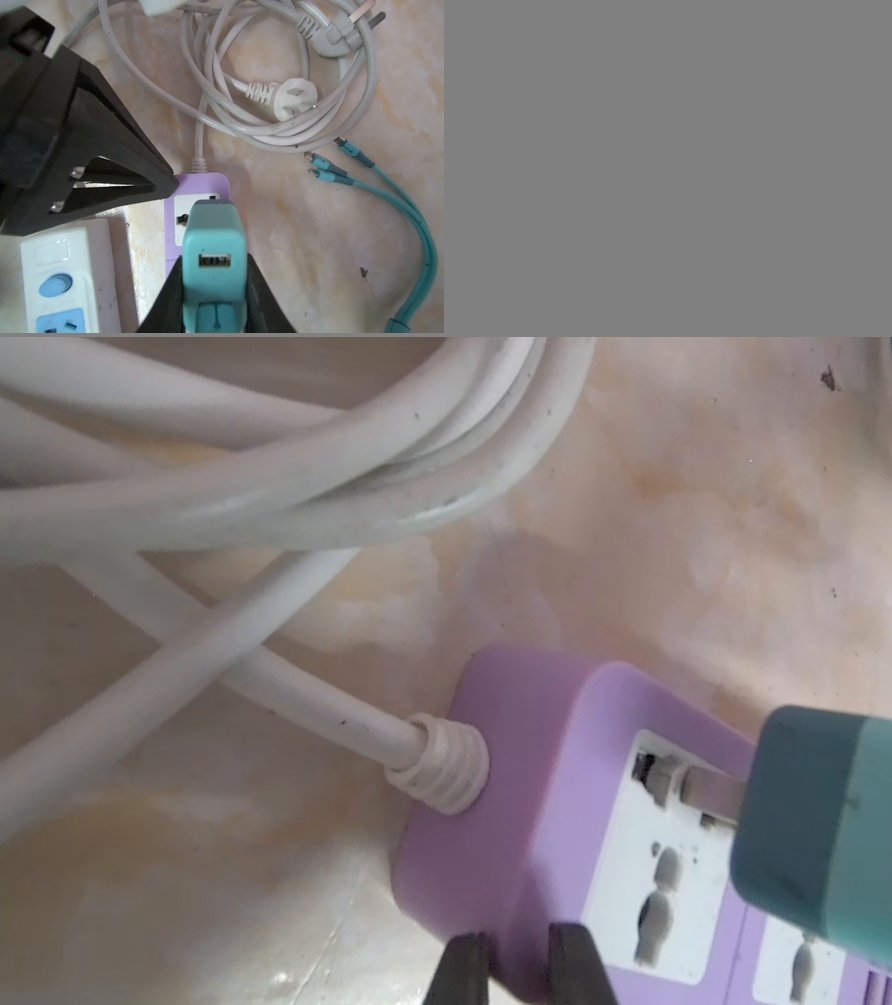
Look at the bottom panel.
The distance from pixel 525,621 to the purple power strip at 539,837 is 0.046 metres.
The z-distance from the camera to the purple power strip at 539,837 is 0.099 metres.
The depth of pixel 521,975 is 0.100 metres.
